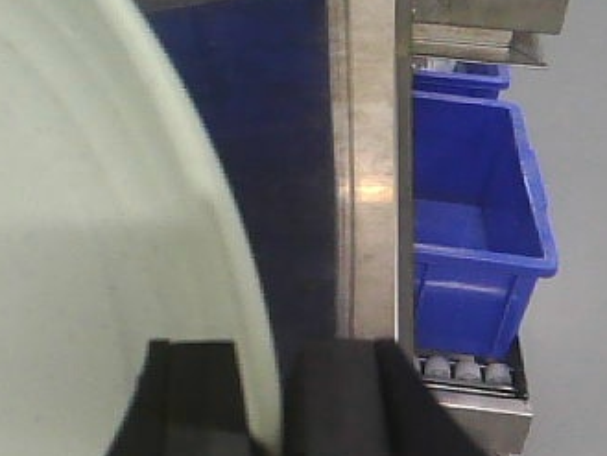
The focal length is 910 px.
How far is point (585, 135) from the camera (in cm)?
178.0
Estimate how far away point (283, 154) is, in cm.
50.6
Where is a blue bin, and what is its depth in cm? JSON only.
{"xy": [469, 292], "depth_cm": 110.9}
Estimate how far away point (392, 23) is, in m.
0.633
